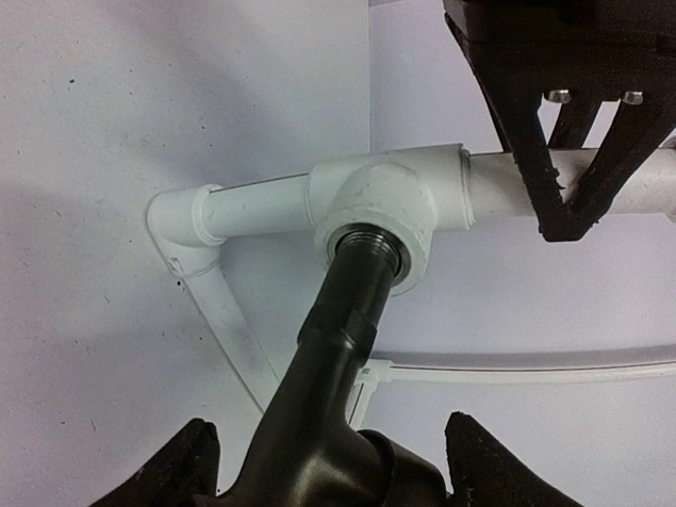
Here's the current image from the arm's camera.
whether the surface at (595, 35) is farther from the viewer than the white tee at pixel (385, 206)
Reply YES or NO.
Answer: NO
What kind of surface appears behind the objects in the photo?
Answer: A plain, pale wall
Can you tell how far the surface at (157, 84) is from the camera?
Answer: Approximately 198mm
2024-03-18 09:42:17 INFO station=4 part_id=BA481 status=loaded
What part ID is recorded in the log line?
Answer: BA481
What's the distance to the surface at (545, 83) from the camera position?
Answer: Approximately 67mm
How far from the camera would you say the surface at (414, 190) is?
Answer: Approximately 126mm
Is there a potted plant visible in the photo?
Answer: No, there is no potted plant visible in the photo.
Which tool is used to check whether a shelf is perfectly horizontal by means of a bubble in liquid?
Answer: A spirit level
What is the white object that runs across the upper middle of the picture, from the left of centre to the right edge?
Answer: A white plastic pipe with fittings
